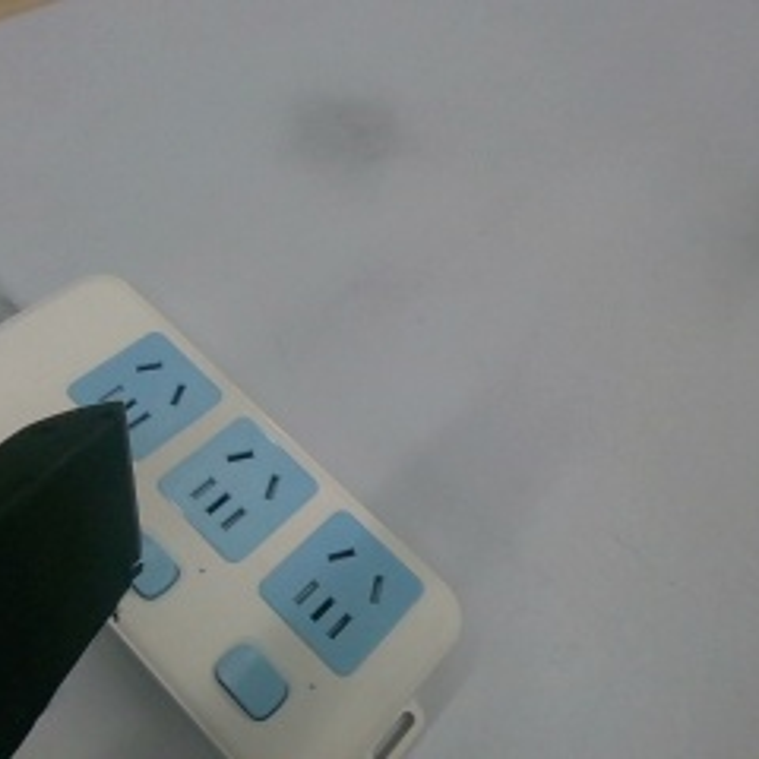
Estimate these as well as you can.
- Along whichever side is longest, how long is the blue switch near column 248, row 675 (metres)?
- Estimated 0.019m.
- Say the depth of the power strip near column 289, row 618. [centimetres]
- I'd estimate 18.1cm.
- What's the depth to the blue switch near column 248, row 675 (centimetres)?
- It's about 17.1cm away.
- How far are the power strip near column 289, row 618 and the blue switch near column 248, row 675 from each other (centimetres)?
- Somewhere around 1.7cm.
